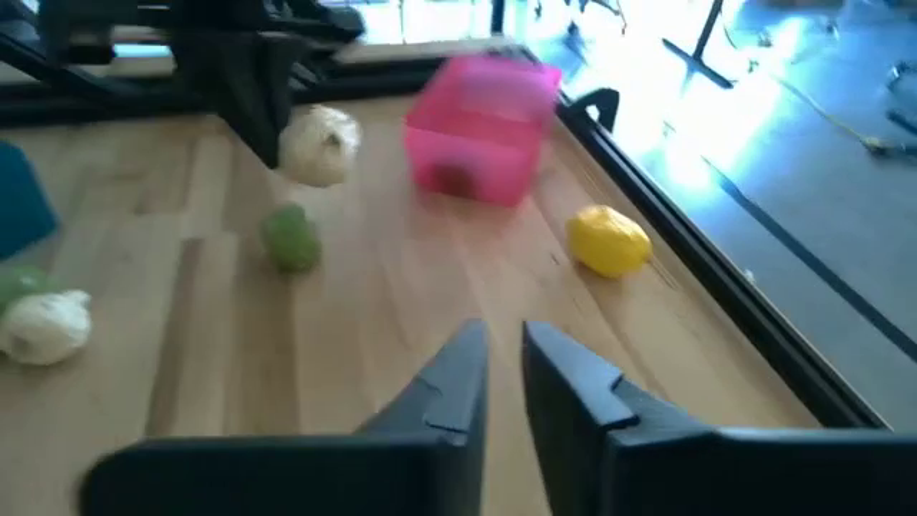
1. Horizontal direction for moving the green fruit near column 291, row 242 to the white garlic bulb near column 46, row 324? (left/right)
1: right
2: left
2
2. For horizontal centring in the photo, must the yellow fruit near column 609, row 244 travel left or right?
1: right
2: left
2
